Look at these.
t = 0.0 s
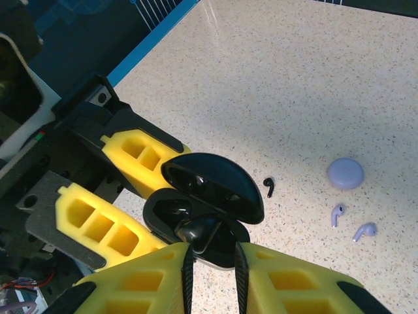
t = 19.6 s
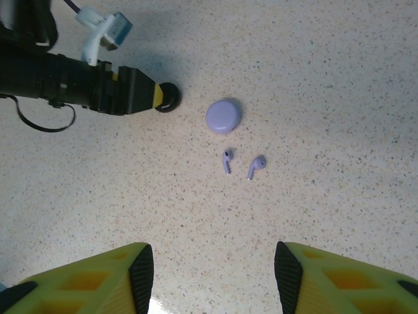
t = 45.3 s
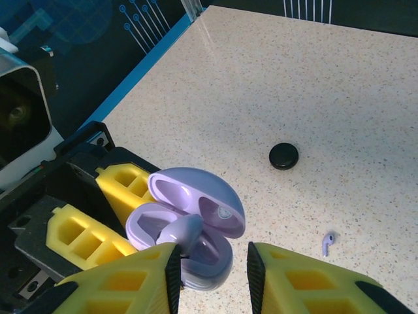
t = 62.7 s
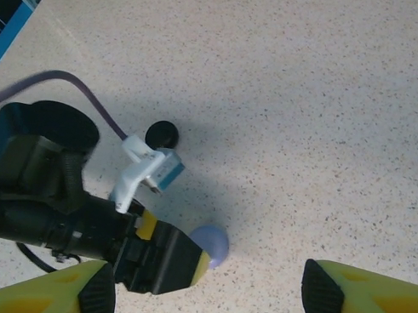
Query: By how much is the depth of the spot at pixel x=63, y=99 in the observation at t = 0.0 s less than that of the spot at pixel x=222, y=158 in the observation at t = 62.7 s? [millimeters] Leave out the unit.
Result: 306
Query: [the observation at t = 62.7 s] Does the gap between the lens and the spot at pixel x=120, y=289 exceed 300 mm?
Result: Yep
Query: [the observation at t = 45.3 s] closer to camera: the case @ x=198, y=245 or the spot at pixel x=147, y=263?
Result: spot at pixel x=147, y=263
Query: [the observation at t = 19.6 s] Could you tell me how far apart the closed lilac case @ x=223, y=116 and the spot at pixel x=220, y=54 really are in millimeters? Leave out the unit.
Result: 118
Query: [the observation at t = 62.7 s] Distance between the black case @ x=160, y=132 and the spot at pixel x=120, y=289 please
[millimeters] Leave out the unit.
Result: 209
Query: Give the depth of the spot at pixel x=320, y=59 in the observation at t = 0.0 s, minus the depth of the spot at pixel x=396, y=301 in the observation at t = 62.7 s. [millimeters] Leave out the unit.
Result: 434
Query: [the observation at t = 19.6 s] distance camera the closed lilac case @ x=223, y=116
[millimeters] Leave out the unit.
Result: 353
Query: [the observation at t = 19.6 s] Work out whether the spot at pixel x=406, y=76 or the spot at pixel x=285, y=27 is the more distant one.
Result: spot at pixel x=285, y=27
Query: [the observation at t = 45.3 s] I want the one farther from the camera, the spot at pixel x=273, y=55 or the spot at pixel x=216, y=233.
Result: spot at pixel x=273, y=55
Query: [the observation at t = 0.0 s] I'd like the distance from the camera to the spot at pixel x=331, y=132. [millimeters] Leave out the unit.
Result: 428
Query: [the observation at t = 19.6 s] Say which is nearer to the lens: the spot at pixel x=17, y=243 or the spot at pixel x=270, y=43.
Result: spot at pixel x=270, y=43
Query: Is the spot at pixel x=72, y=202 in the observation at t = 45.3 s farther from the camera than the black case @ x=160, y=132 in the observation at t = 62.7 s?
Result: Nope
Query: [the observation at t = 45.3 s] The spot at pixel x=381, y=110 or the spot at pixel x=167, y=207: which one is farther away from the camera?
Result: spot at pixel x=381, y=110
